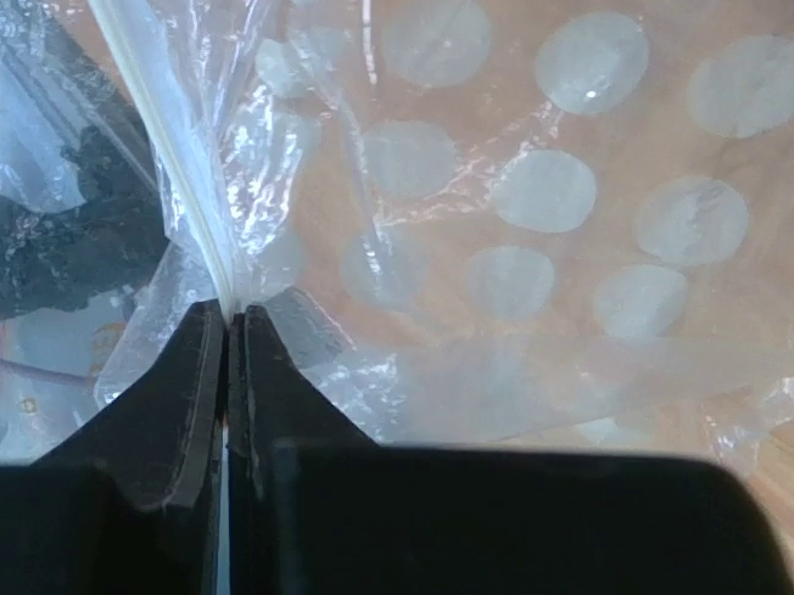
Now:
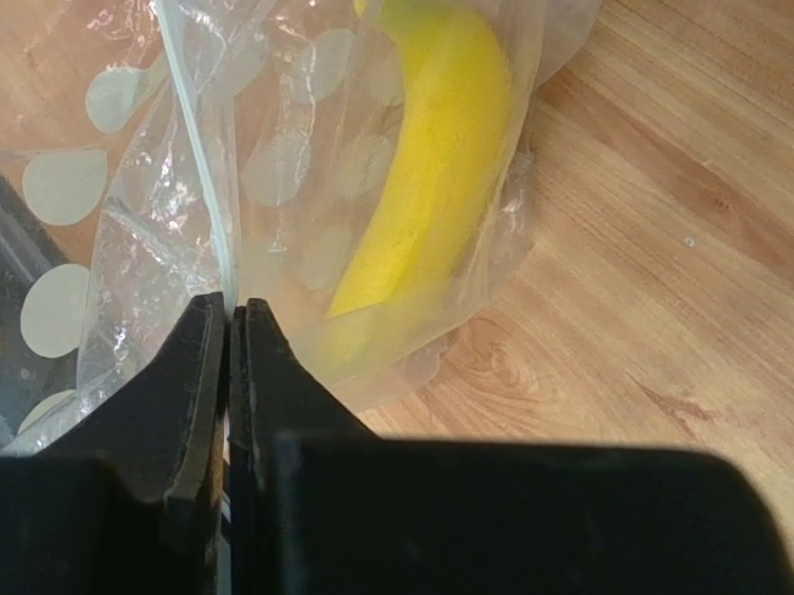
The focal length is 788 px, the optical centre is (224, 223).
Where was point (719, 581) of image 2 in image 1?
on the gripper
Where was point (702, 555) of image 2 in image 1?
on the gripper
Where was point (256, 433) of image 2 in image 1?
on the gripper
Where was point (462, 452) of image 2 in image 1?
on the gripper
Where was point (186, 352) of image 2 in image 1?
on the gripper
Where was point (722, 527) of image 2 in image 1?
on the gripper
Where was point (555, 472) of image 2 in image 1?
on the gripper
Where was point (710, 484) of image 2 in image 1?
on the gripper
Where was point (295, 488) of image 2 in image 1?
on the gripper
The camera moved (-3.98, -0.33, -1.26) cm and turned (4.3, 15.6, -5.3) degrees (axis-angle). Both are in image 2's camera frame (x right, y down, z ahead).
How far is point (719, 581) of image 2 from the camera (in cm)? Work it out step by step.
In image 1: it moves with the camera, so can't triangulate
Depth by eye ~ 3.0 cm
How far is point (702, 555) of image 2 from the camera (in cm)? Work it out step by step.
In image 1: it moves with the camera, so can't triangulate
Depth by eye ~ 3.1 cm
